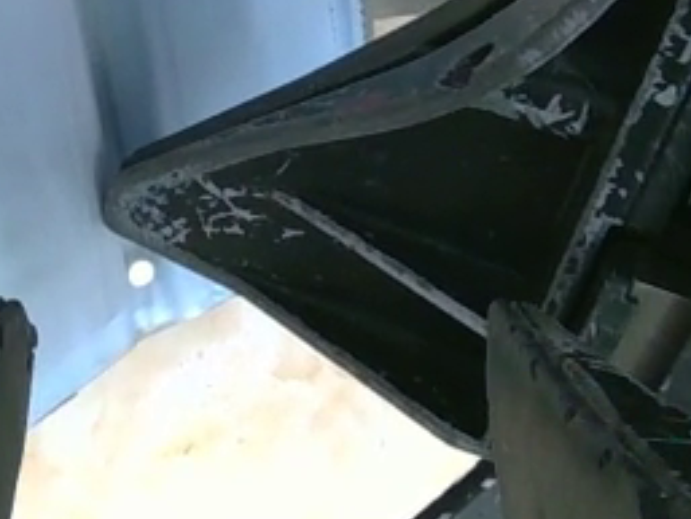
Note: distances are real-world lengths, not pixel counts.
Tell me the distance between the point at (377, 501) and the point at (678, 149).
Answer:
19.1 cm
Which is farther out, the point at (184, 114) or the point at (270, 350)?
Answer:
the point at (270, 350)
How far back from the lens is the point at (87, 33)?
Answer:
20.0 cm
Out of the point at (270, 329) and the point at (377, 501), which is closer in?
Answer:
the point at (270, 329)
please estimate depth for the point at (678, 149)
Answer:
15.1 cm
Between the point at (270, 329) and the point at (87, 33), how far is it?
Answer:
9.3 cm
